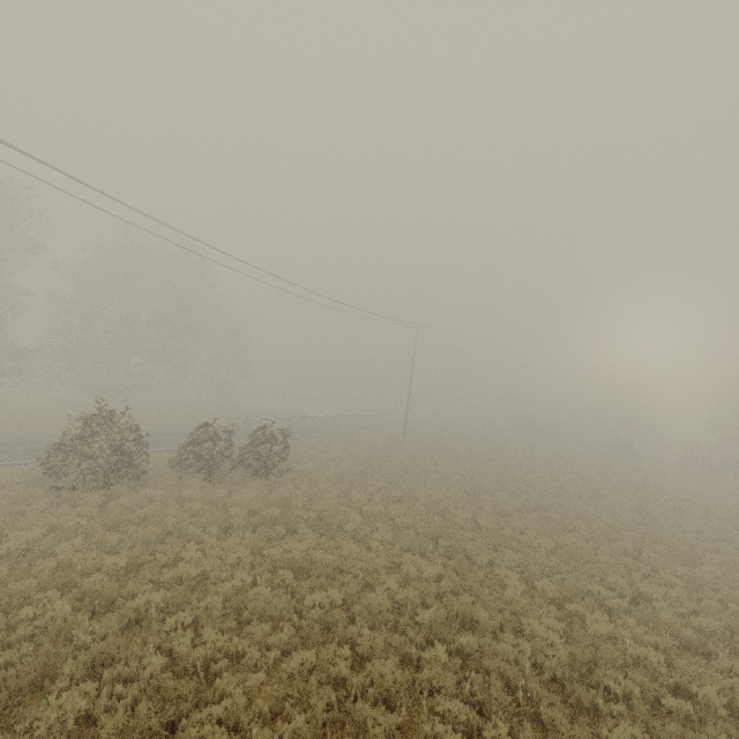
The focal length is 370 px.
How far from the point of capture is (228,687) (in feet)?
20.4

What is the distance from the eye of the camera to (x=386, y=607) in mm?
8719

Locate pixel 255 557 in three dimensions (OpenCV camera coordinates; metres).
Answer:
(-3.39, 5.59, 11.01)

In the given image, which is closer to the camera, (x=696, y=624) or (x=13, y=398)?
(x=696, y=624)

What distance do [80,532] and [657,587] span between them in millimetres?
17107

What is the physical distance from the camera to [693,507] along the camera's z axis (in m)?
21.4

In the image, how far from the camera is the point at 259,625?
299 inches

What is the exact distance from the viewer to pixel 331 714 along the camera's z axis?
598 cm

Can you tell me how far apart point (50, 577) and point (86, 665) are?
122 inches

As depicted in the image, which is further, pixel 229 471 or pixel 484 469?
pixel 484 469

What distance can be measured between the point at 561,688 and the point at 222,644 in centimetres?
650

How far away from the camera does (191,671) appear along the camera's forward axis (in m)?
6.09

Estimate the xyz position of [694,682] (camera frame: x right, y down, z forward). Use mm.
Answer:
(6446, 6217, 7328)

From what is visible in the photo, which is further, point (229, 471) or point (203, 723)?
point (229, 471)

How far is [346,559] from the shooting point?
10.6m

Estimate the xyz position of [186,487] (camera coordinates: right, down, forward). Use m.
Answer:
(-7.51, 4.85, 15.16)

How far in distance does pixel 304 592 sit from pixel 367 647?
2.39m

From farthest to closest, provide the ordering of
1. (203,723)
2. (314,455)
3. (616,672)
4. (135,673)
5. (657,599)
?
(314,455)
(657,599)
(616,672)
(135,673)
(203,723)

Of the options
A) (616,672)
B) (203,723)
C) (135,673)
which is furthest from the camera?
(616,672)

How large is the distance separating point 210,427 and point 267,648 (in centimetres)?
1224
